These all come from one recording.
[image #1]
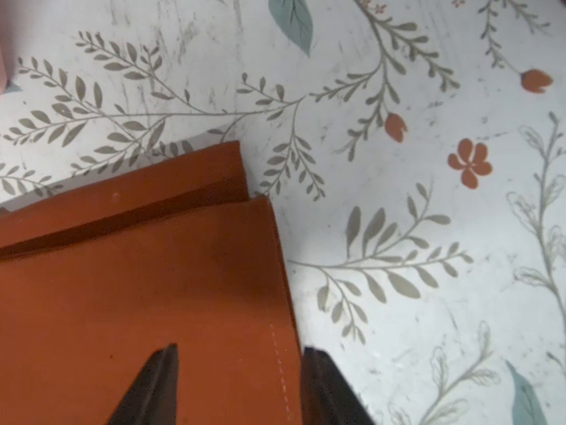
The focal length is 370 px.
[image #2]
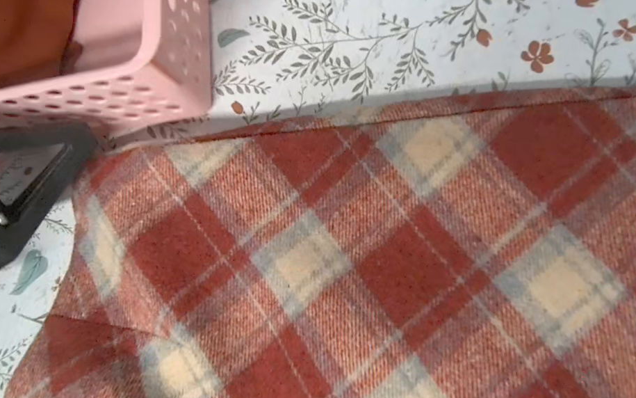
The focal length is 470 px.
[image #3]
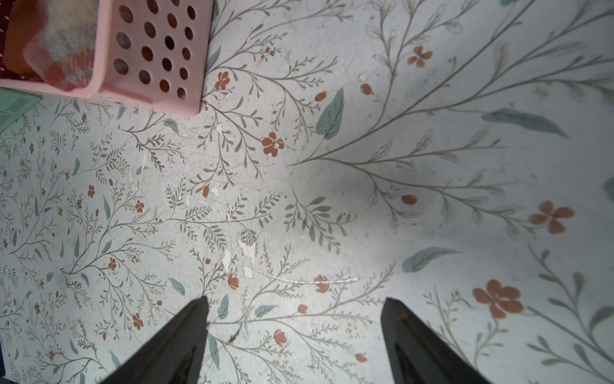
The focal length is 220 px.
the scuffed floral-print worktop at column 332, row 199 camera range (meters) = 0.16
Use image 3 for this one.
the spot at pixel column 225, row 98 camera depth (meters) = 0.20
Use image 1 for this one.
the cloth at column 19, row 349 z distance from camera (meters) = 0.14
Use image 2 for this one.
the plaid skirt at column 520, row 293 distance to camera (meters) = 0.25
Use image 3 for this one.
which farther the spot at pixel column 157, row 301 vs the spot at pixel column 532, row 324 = spot at pixel column 157, row 301
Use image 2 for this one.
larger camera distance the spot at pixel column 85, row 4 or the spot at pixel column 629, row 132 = spot at pixel column 85, row 4
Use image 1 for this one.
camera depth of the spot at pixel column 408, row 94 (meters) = 0.15
